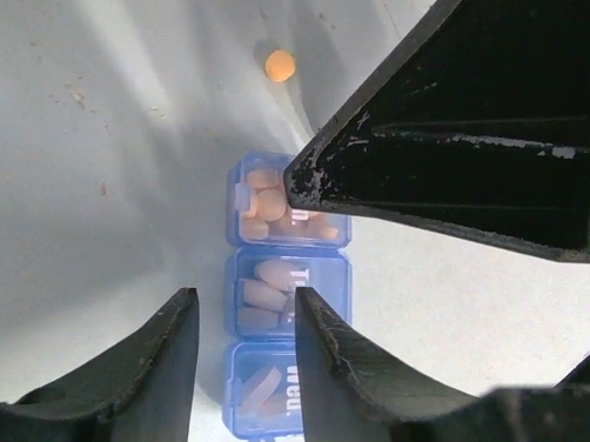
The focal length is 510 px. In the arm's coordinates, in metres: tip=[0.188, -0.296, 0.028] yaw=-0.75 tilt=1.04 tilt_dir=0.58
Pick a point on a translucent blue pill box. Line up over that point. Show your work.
Translucent blue pill box: pixel (269, 272)
Spot straight below the gripper: (229, 302)
Offset right in the picture ≈ 0.012 m
Offset up in the picture ≈ 0.009 m
Picture right, in the arm's axes = (cos(yaw), sin(yaw)) = (cos(-0.75), sin(-0.75)) = (0.732, -0.682)
Picture up, in the arm's axes = (-sin(yaw), cos(yaw)) = (0.682, 0.732)
Move = offset right × picture right + offset up × picture up = 0.012 × (0.732, -0.682) + 0.009 × (0.682, 0.732) = (0.015, -0.002) m
Target = tip + move = (0.188, -0.296) + (0.015, -0.002) = (0.203, -0.298) m
Distance to move = √(0.015² + (-0.002)²) = 0.015 m
Already lined up (within 0.02 m)? 0.015 < 0.02, so yes
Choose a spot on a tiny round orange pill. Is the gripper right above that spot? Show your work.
Tiny round orange pill: pixel (279, 66)
Spot straight below the gripper: (229, 302)
Offset right in the picture ≈ 0.018 m
Offset up in the picture ≈ 0.083 m
Picture right, in the arm's axes = (cos(yaw), sin(yaw)) = (cos(-0.75), sin(-0.75)) = (0.732, -0.682)
Picture up, in the arm's axes = (-sin(yaw), cos(yaw)) = (0.682, 0.732)
Move = offset right × picture right + offset up × picture up = 0.018 × (0.732, -0.682) + 0.083 × (0.682, 0.732) = (0.070, 0.048) m
Target = tip + move = (0.188, -0.296) + (0.070, 0.048) = (0.258, -0.248) m
Distance to move = √(0.070² + 0.048²) = 0.085 m
Lined up (within 0.02 m)? 0.085 ≥ 0.02, so no
